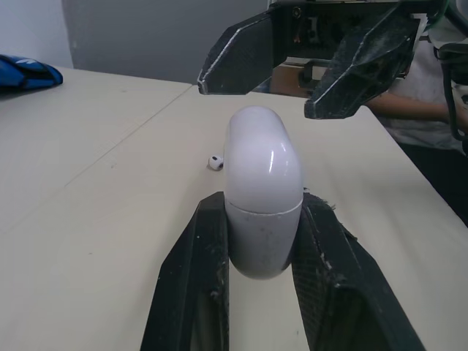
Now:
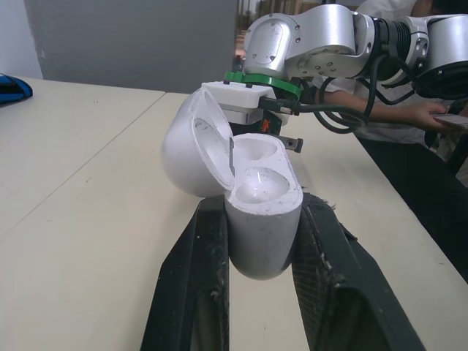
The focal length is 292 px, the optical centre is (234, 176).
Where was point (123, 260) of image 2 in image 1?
[141, 249]
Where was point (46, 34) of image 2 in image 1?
[78, 24]
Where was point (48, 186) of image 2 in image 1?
[71, 170]
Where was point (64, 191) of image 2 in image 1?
[87, 175]
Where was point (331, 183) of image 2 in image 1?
[360, 185]
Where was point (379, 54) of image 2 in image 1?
moved
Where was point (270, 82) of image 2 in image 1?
moved
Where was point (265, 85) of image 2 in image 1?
moved
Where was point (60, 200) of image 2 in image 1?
[82, 185]
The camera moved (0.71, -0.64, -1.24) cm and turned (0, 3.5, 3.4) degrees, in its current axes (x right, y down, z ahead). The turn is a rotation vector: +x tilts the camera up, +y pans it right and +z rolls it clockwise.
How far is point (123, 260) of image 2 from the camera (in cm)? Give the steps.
Match in image 1: (141, 249)
Lens distortion: small
With the camera's turn undone = (141, 249) rotated by (0, -3.5, -3.4) degrees = (126, 257)
Shift in x = 126 - 123 = 3 px, too small to triangulate
Depth by eye: about 23.4 cm
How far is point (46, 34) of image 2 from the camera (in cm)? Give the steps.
Match in image 1: (78, 24)
Lens distortion: small
With the camera's turn undone = (78, 24) rotated by (0, -3.5, -3.4) degrees = (45, 29)
Shift in y = 29 - 34 = -5 px, too small to triangulate
Depth by eye: about 76.3 cm
